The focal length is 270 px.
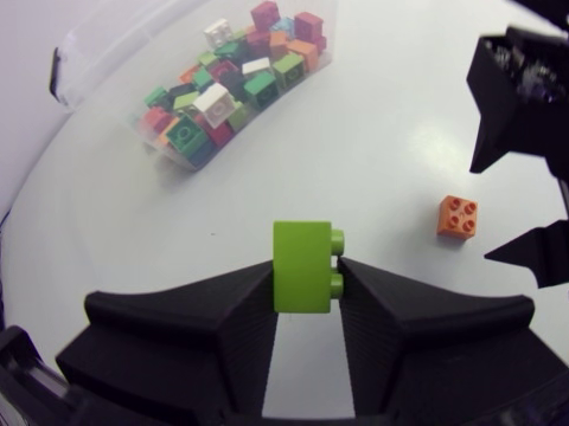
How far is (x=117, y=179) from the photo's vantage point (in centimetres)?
31.3

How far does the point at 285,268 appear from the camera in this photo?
0.312 ft

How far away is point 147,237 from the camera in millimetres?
274

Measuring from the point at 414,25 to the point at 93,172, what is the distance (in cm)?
53.8

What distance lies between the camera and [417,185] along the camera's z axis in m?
0.230

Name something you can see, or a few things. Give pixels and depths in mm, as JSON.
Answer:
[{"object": "container", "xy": [192, 101], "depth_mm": 206}]

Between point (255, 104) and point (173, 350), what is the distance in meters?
0.268

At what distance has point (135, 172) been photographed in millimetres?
308

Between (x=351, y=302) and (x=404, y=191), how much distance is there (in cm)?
18.0

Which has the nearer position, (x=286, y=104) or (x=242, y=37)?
(x=242, y=37)

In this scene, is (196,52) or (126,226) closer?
(196,52)

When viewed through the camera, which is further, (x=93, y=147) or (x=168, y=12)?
(x=93, y=147)

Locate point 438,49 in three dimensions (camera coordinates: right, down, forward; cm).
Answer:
(20.8, -22.5, 27.4)

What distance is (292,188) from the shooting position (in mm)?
255

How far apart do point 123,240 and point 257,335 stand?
0.280 metres

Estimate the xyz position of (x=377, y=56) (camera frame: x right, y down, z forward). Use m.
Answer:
(0.117, -0.201, 0.288)

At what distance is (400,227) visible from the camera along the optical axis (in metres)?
0.222

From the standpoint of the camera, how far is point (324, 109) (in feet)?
0.904
